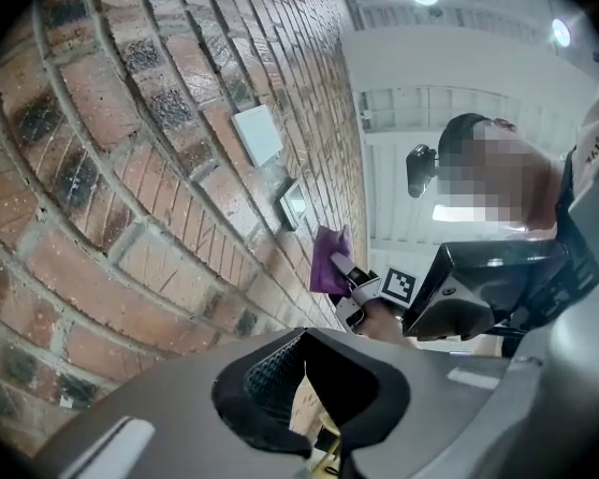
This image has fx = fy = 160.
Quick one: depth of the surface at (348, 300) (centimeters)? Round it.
29 cm

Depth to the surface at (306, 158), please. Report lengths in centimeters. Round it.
38 cm

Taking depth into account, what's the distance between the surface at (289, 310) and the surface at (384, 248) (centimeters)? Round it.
169 cm

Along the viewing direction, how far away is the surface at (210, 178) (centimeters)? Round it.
19 cm

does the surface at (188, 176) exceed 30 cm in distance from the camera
No

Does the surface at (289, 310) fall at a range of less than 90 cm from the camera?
Yes

